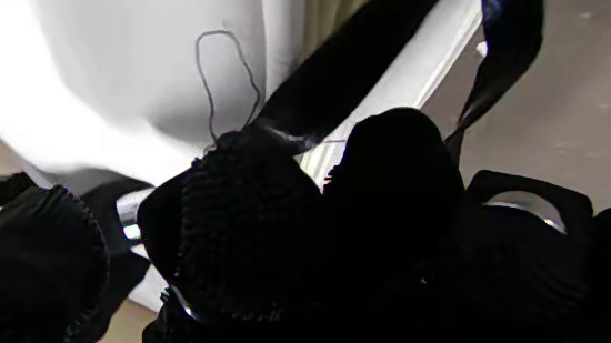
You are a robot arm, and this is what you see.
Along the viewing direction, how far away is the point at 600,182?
around 22 centimeters
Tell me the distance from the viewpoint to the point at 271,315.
around 10 centimeters
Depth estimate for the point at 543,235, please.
around 11 centimeters
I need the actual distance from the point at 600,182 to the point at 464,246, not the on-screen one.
around 14 centimeters
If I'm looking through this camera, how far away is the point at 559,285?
around 10 centimeters
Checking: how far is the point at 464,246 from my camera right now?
around 10 centimeters
